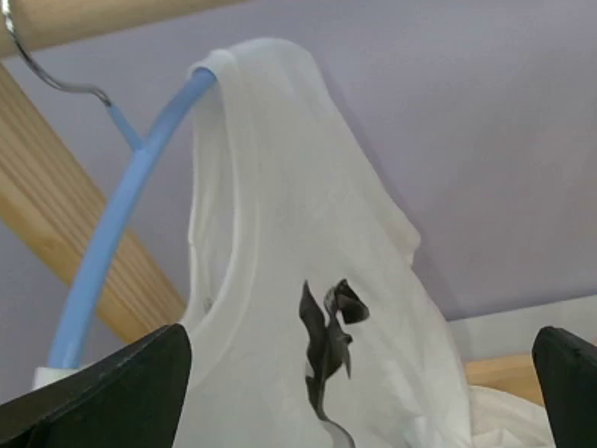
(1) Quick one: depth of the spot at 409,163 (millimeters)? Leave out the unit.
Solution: 549
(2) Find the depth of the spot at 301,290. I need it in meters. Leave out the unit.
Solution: 0.389
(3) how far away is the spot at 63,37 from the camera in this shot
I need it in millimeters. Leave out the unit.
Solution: 216
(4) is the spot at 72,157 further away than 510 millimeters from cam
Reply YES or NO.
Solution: NO.
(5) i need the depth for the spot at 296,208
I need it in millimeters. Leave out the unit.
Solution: 392
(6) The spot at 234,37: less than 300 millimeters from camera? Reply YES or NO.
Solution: NO.
